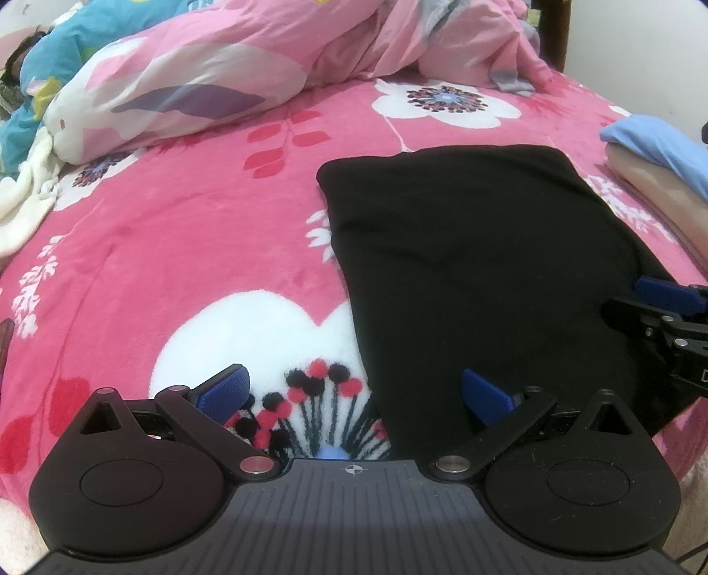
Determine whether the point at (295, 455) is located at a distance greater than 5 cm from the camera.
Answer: yes
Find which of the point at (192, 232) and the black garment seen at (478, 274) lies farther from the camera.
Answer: point at (192, 232)
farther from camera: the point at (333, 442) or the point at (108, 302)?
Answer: point at (108, 302)
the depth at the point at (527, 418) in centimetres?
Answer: 7.4
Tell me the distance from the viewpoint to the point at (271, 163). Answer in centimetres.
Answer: 33.2
